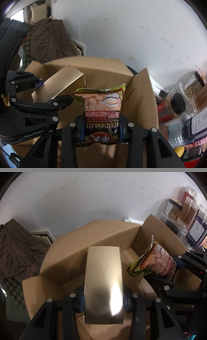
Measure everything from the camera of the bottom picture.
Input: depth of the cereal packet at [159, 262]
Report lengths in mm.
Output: 83
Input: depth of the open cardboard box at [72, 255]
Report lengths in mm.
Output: 122
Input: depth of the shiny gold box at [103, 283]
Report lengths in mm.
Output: 87
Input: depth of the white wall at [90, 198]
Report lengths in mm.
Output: 270
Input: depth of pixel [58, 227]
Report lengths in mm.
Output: 456
